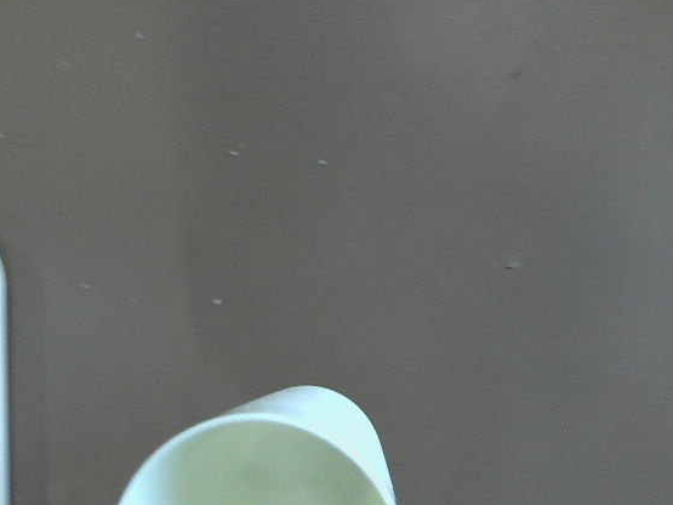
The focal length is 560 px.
**Question:** Estimate, in the real 3D scene, the distance from the point at <576, 227> to the point at <300, 283>.
[a] 44 cm
[b] 8 cm
[c] 14 cm
[d] 24 cm
**Answer:** [c] 14 cm

**Question:** I'm wondering how far the point at <163, 134> is from the point at <321, 55>.
[a] 19 cm
[b] 37 cm
[c] 9 cm
[d] 75 cm
**Answer:** [c] 9 cm

**Question:** What's the z-distance of the point at <576, 227> from the camera?
[a] 15 cm
[b] 26 cm
**Answer:** [b] 26 cm

**Question:** Compute the depth of the point at <656, 362> in camera coordinates.
[a] 11 cm
[b] 16 cm
[c] 7 cm
[d] 25 cm
**Answer:** [d] 25 cm

**Question:** distance camera the point at <98, 91>
[a] 14 cm
[b] 30 cm
**Answer:** [b] 30 cm

**Question:** distance camera the point at <300, 283>
[a] 14 cm
[b] 28 cm
[c] 7 cm
**Answer:** [b] 28 cm

**Question:** what depth is the point at <321, 55> at
[a] 18 cm
[b] 28 cm
**Answer:** [b] 28 cm

